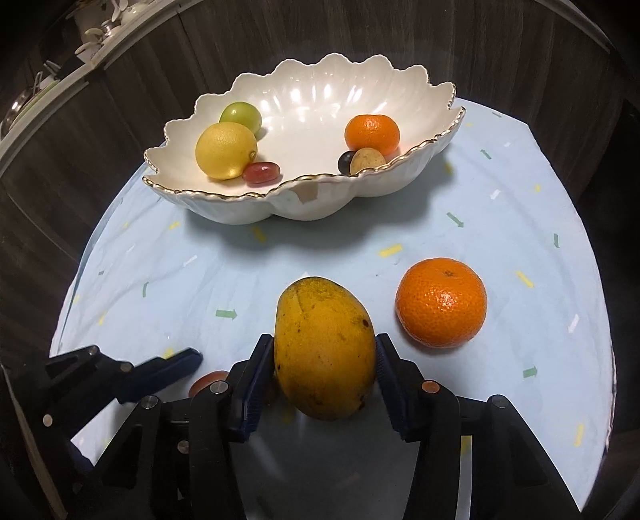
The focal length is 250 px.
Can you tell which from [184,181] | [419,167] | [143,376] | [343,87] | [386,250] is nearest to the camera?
[143,376]

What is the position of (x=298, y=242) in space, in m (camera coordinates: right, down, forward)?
(-0.017, -0.023, 0.168)

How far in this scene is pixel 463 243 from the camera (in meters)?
0.146

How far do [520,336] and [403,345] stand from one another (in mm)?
75

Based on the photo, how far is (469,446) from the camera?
8.8cm

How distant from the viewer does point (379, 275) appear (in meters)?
0.146

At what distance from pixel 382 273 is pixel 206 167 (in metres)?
0.170

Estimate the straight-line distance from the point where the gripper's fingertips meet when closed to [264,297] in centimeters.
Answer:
5.0

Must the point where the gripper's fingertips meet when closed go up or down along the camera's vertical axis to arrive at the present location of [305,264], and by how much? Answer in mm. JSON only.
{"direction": "up", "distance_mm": 44}

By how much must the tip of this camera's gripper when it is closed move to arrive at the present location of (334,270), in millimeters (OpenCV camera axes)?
(6, -40, 24)

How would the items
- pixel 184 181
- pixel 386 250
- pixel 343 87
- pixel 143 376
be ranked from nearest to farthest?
pixel 143 376, pixel 386 250, pixel 184 181, pixel 343 87

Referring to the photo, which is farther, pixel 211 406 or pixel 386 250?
pixel 386 250

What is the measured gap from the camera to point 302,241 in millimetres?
168

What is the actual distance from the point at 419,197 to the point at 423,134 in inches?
2.27

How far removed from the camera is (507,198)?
0.157 m

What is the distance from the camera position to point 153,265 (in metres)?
0.180

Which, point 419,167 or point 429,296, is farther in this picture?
point 419,167

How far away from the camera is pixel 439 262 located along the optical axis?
11.1cm

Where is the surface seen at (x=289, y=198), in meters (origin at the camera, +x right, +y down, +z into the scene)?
(-0.016, -0.037, 0.112)

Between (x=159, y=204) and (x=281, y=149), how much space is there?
0.482 feet

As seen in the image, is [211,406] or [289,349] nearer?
[211,406]

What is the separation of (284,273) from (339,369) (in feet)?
0.266

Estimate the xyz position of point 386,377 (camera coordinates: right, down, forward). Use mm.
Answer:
(25, 41, 91)

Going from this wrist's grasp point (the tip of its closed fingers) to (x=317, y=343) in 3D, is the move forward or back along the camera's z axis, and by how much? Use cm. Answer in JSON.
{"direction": "back", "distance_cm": 3.0}

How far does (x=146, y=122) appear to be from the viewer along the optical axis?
0.509 metres

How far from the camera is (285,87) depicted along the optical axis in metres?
0.247

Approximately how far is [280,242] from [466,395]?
151 millimetres
